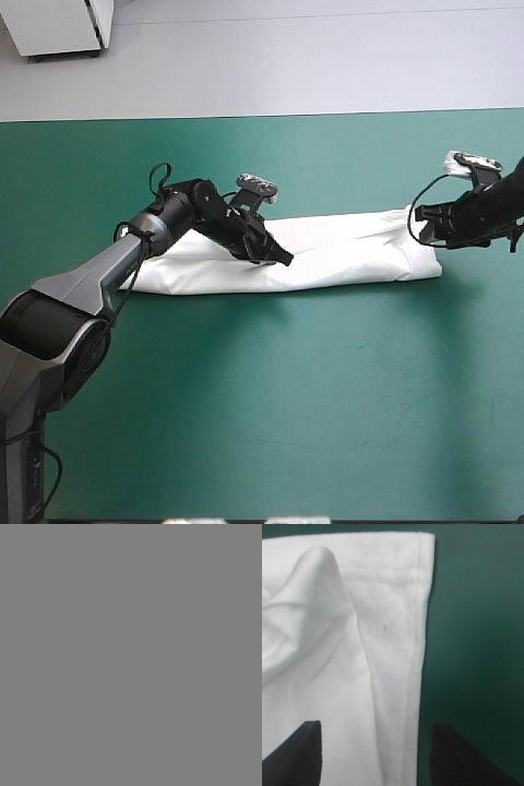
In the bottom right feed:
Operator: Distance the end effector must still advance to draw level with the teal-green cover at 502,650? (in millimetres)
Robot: It's 36 millimetres.
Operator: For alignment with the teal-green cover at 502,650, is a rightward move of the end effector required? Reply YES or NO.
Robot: YES.
